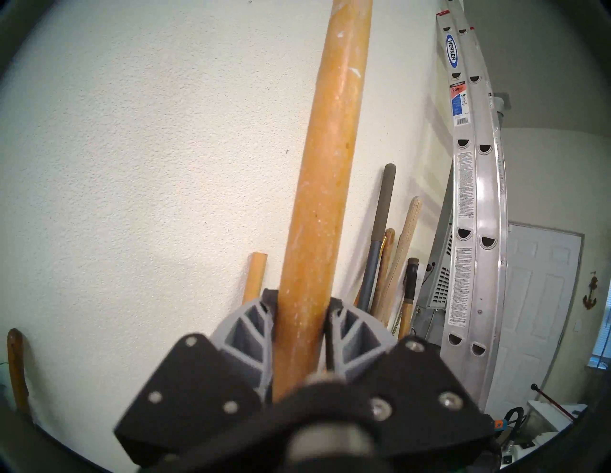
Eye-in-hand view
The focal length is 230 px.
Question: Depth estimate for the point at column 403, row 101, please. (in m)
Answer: 0.722

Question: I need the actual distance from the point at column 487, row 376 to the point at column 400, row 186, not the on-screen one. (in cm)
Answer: 63.6

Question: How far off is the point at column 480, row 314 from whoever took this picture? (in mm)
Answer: 572

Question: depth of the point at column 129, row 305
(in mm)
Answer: 330

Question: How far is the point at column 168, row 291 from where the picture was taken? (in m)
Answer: 0.368

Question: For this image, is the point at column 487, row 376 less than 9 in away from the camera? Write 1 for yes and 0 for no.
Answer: 0

